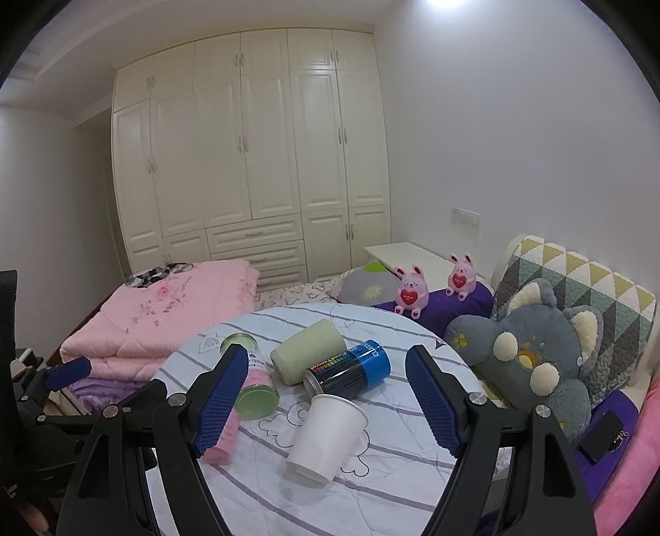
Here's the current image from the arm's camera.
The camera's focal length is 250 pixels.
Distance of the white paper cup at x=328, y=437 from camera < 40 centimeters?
Yes
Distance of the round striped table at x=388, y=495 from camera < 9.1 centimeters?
No
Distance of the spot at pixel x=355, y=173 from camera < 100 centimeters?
No
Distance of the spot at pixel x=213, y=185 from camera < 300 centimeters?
Yes
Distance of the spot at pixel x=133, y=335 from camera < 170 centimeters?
Yes
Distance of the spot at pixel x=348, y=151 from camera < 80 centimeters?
No
